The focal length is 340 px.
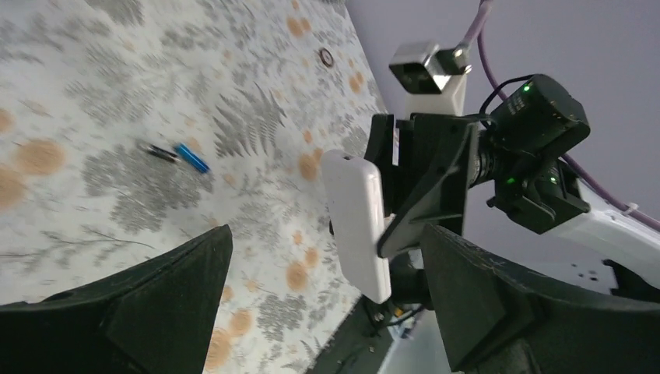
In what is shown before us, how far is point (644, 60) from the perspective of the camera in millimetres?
582

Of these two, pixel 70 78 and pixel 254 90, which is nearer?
pixel 70 78

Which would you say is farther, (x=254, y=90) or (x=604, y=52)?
(x=604, y=52)

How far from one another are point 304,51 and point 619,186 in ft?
2.206

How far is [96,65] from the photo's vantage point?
0.324m

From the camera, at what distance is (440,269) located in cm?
12.3

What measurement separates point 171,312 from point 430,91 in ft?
0.875

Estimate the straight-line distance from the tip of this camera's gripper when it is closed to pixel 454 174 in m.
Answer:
0.157

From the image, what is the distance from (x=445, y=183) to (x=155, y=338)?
0.769 ft

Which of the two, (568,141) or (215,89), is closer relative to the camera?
(568,141)

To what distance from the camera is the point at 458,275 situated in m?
0.106

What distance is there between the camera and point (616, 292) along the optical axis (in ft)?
1.421

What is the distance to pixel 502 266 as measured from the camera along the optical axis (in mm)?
94

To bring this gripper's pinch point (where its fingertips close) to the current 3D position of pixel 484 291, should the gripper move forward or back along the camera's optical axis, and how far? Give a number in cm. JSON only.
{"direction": "back", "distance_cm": 6.1}

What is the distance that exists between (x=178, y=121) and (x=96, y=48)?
0.100 m

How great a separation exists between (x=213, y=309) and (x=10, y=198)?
241mm

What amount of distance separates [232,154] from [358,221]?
23.8 centimetres

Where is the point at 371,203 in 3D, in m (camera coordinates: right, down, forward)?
(0.028, 0.009, 0.236)

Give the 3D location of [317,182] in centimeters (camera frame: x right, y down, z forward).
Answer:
(-2.2, -1.3, 55.0)

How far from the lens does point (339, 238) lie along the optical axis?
284 mm

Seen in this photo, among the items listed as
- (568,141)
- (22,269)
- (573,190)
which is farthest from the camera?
(573,190)

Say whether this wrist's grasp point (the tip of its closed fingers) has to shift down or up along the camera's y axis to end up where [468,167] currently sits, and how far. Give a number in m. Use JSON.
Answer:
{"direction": "up", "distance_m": 0.037}

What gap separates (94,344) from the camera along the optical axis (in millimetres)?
63

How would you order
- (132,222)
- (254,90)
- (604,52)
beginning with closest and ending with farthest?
(132,222), (254,90), (604,52)

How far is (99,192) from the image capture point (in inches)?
11.83

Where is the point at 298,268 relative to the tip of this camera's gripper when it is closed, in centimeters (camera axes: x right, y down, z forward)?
(-4.5, 9.1, 32.3)

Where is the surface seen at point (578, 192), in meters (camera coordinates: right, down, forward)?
(0.266, 0.002, 0.356)
